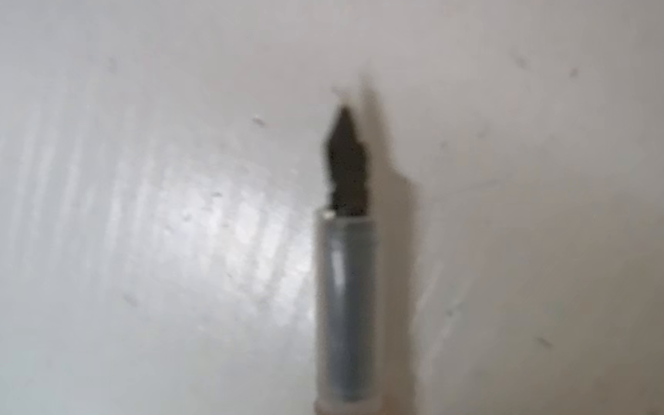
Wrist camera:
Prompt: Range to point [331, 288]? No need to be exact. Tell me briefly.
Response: Maybe 0.08 metres.

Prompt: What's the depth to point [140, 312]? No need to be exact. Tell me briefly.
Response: Estimated at 0.10 metres.

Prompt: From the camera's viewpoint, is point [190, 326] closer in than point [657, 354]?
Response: no

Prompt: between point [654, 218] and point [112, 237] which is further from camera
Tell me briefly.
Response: Point [112, 237] is the more distant one.

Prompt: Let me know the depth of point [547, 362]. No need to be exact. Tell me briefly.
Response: 0.08 metres.

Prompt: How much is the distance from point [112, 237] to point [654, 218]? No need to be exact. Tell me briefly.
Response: About 0.09 metres, straight-line.

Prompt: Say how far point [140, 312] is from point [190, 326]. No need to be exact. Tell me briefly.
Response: 0.01 metres

